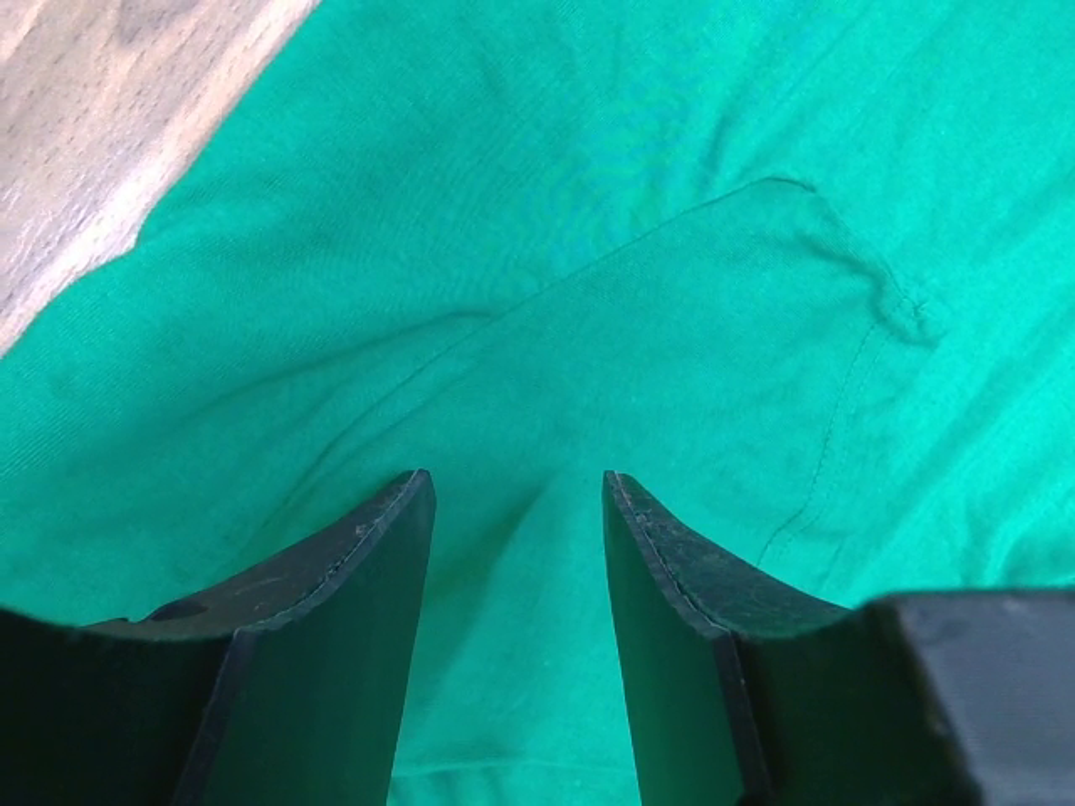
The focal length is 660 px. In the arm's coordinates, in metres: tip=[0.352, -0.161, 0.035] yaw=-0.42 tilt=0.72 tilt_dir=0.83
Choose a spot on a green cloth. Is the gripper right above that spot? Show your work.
Green cloth: at (729, 252)
Spot straight below the gripper: (500, 462)
Offset right in the image ~ 0.061 m
Offset up in the image ~ 0.051 m
Image right, in the arm's axes = (cos(yaw), sin(yaw)) = (cos(-0.42), sin(-0.42)) = (0.913, -0.408)
Image up, in the arm's axes = (-sin(yaw), cos(yaw)) = (0.408, 0.913)
Move = offset right * image right + offset up * image up = 0.061 * (0.913, -0.408) + 0.051 * (0.408, 0.913) = (0.077, 0.022) m
Target = tip + move = (0.352, -0.161) + (0.077, 0.022) = (0.429, -0.139) m
Length of the move = sqrt(0.077**2 + 0.022**2) = 0.080 m
Lined up (within 0.02 m)? 0.080 >= 0.02, so no
